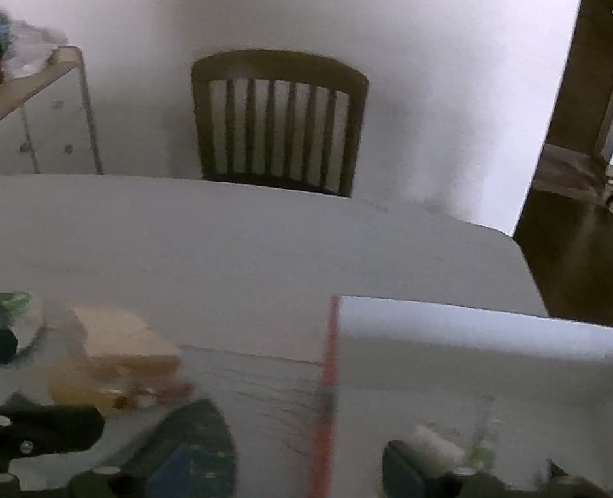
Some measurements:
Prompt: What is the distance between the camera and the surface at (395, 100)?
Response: 111.4 centimetres

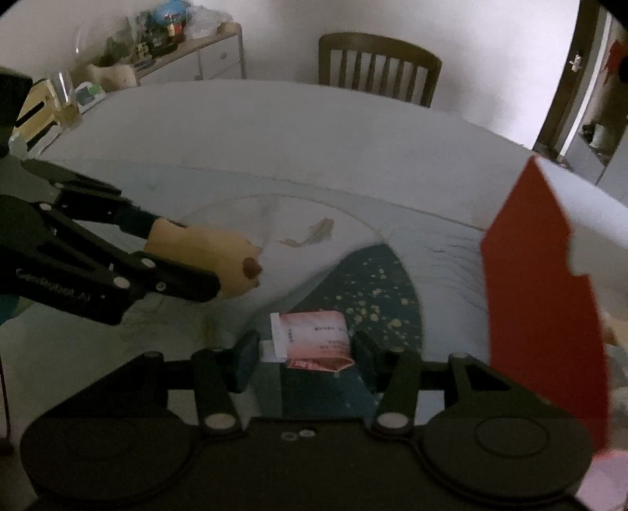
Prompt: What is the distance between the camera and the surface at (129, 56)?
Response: 54.3 centimetres

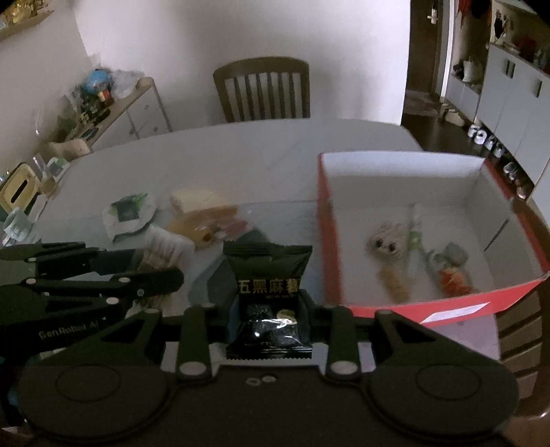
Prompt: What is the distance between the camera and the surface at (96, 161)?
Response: 60.7 centimetres

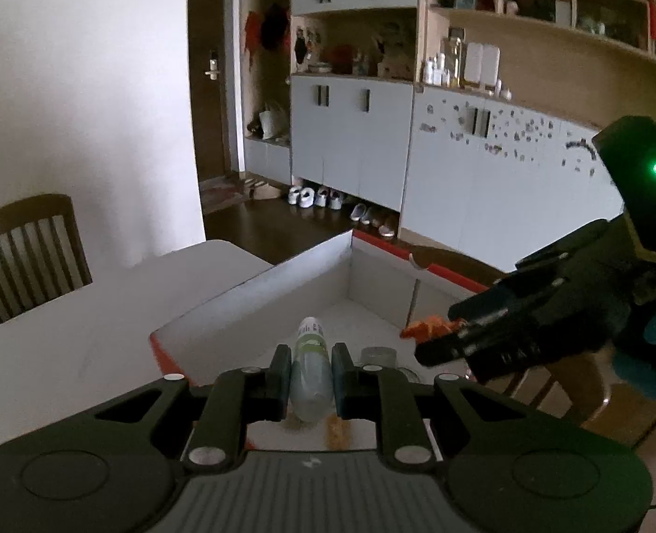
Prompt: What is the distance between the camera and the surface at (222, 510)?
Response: 4.3 centimetres

